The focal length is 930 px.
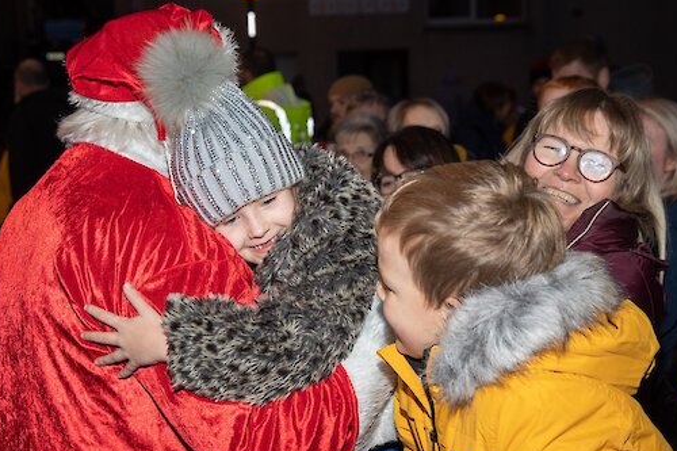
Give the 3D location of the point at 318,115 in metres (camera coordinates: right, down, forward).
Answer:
(-0.38, -2.13, 18.01)

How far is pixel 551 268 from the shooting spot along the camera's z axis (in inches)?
79.8

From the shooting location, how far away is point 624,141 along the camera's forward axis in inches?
109

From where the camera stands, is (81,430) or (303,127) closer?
(81,430)

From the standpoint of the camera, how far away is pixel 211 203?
2.01 m

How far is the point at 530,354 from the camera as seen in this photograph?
6.27 feet

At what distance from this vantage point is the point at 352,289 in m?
2.03

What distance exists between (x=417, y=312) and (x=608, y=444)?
0.47 metres

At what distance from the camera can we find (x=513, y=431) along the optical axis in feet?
6.20

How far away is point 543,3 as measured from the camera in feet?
60.2

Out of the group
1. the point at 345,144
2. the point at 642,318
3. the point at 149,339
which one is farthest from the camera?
the point at 345,144

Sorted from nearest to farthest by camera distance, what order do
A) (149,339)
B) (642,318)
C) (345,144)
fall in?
1. (149,339)
2. (642,318)
3. (345,144)

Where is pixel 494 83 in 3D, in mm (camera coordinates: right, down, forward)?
(1604, -1459, 9542)

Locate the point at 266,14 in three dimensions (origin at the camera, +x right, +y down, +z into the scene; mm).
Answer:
(-1391, -4056, 17767)

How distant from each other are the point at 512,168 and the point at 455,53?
16.8 metres

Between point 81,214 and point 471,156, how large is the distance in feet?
13.6

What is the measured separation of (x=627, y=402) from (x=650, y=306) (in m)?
0.61

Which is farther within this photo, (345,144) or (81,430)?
(345,144)

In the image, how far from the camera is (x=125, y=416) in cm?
191

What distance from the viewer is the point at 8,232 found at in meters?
2.02

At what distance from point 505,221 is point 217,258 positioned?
0.61 metres

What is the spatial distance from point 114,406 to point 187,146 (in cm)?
57
